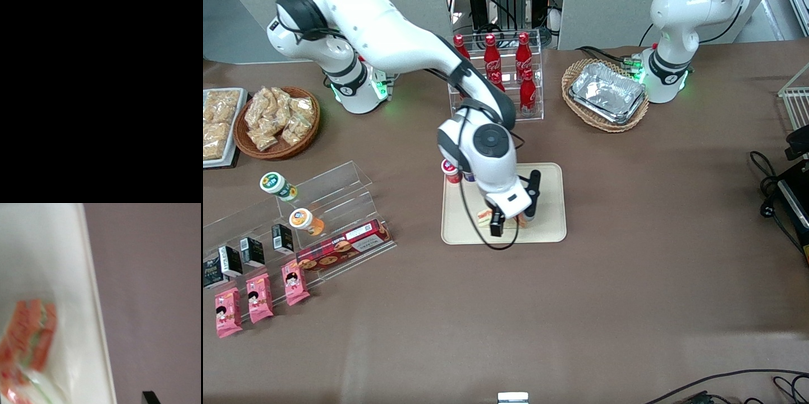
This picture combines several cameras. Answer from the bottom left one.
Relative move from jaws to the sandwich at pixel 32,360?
Left: 3.6 cm, up: 0.9 cm, forward: 3.9 cm
